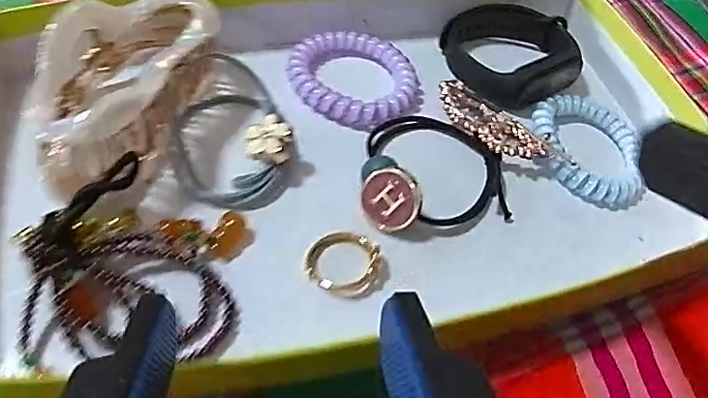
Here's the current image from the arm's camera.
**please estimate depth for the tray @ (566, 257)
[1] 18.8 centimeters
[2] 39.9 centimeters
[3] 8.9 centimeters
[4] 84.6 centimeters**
1

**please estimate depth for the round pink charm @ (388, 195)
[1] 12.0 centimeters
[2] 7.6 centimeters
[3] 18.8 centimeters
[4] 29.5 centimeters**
3

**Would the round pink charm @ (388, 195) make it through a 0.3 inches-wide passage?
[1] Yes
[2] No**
2

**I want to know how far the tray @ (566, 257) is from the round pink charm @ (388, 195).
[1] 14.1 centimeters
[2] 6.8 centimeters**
2

